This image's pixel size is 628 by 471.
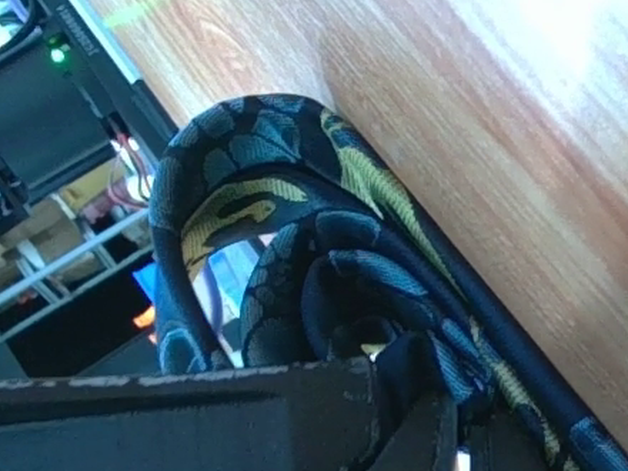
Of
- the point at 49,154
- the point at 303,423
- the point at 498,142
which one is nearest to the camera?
the point at 498,142

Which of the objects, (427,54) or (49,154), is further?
(49,154)

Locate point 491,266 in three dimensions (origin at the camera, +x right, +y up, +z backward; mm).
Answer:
(24, -4, -120)

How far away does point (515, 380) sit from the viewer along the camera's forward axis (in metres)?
0.125

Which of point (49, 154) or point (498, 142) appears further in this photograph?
point (49, 154)

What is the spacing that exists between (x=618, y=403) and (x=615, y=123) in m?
0.048

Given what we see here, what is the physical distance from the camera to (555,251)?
96mm

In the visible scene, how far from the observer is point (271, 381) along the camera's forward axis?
0.118 meters

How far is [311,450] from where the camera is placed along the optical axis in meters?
0.115

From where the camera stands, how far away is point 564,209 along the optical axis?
3.45 inches

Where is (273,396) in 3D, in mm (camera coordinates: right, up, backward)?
(-5, -20, -117)

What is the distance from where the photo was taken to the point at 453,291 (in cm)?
13.1

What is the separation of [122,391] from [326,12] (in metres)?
0.054

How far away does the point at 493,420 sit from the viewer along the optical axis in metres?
0.123

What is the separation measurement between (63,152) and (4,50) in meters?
0.056

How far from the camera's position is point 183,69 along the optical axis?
0.899 ft

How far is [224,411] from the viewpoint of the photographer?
0.117m

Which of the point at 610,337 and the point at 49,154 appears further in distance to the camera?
the point at 49,154

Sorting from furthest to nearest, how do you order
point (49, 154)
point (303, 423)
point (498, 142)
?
point (49, 154) → point (303, 423) → point (498, 142)

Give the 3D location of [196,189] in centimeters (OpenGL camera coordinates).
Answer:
(-1.7, 0.7, -14.7)

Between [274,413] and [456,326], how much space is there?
30 mm

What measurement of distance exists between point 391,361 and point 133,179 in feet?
1.299

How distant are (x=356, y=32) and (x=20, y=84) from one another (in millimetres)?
391
